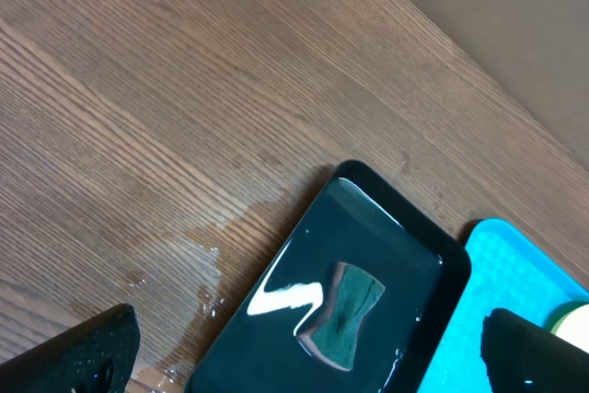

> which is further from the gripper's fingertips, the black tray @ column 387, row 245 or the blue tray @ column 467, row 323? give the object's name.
The blue tray
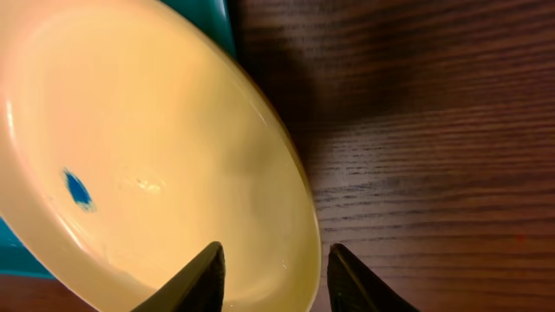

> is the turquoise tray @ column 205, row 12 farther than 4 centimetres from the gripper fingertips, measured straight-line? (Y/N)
Y
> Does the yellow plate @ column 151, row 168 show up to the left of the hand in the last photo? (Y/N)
Y
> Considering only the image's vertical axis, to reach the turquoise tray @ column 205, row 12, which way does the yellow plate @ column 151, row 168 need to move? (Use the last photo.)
Up
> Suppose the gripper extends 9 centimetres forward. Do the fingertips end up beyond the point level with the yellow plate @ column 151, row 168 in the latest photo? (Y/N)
Y
